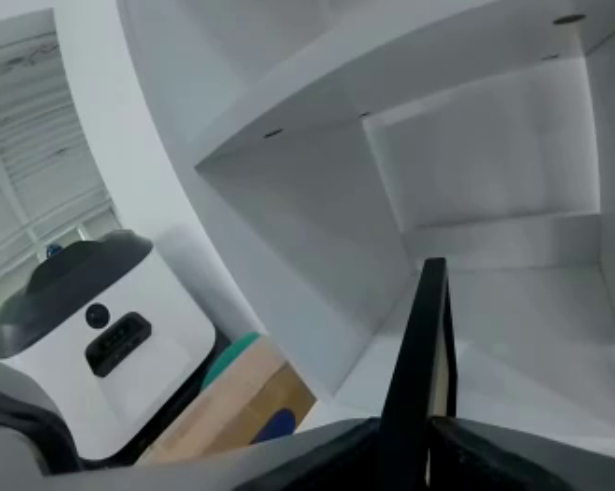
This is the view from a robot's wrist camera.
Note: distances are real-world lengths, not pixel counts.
dist the spot at (378, 152) to the spot at (397, 19): 0.304 meters
more remote of the spot at (397, 19) and the spot at (378, 152): the spot at (378, 152)
the spot at (171, 279) depth estimate: 0.788 meters
estimated depth of the spot at (481, 361): 0.202 meters
nearer of the spot at (535, 286) and the spot at (606, 176): the spot at (606, 176)
est. distance the spot at (171, 279) to the spot at (606, 176): 0.903 meters
the spot at (255, 210) distance to camera: 0.232 meters
the spot at (481, 361) distance from the spot at (535, 286): 0.122 meters
